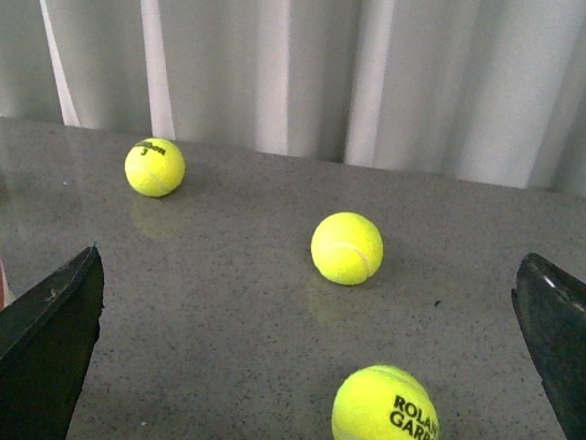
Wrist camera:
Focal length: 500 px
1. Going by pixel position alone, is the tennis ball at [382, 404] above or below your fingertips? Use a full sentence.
In the image, the tennis ball at [382, 404] is below the fingertips.
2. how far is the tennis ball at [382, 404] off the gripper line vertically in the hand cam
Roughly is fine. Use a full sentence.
For the arm to point straight at the tennis ball at [382, 404], its up/down shift in the gripper's own frame is 0.21 m down.
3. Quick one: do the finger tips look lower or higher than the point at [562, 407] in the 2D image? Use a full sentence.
The finger tips are higher in the 2D image.
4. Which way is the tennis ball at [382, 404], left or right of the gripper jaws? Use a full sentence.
The side of the gripper that the tennis ball at [382, 404] is on is the right.
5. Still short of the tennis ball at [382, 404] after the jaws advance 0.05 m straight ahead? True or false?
True.
